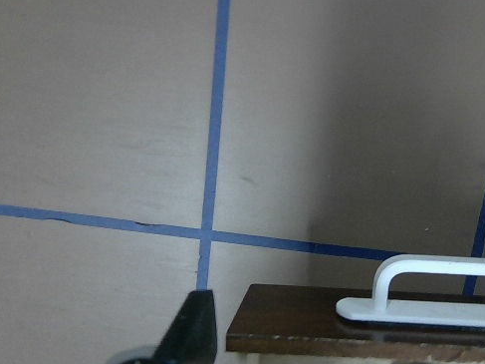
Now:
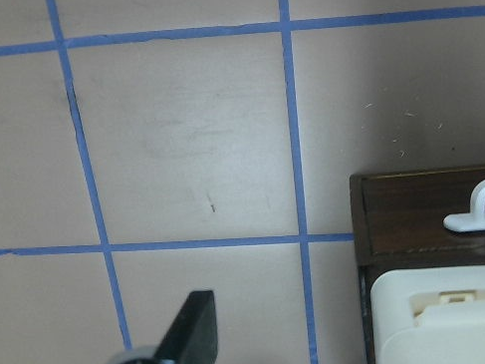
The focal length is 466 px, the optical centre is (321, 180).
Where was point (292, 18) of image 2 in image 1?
[214, 230]
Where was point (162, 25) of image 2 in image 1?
[65, 209]
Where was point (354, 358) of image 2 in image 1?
out of view
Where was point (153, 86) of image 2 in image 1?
[44, 269]
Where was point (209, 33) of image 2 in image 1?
[118, 227]
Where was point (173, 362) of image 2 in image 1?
on the gripper
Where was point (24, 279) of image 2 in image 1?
out of view
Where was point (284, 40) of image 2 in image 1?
[202, 250]
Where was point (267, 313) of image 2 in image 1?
out of view
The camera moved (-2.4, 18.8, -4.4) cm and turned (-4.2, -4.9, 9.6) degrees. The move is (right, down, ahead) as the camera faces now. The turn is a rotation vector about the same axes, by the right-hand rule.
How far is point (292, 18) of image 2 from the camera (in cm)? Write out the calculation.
Same point in image 1: (214, 230)
Lens distortion: small
Corrected for the turn = (214, 230) rotated by (4.2, 4.9, -9.6) degrees = (262, 209)
Shift in y = 209 − 18 = 191 px
Pixels from centre = 209 − 180 = 29 px
Depth = (focal length × move down − pixels from centre × move ahead) ÷ shift = (466 × 18.8 − 29 × (-4.4)) ÷ 191 = (8760.8 − (-127.6)) ÷ 191 = 8888.4 ÷ 191 = 46.5 cm
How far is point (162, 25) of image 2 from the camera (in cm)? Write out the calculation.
Same point in image 1: (65, 209)
Lens distortion: small
Corrected for the turn = (65, 209) rotated by (4.2, 4.9, -9.6) degrees = (121, 212)
Shift in y = 212 − 25 = 187 px
Pixels from centre = 212 − 180 = 32 px
Depth = (focal length × move down − pixels from centre × move ahead) ÷ shift = (466 × 18.8 − 32 × (-4.4)) ÷ 187 = (8760.8 − (-140.8)) ÷ 187 = 8901.6 ÷ 187 = 47.6 cm
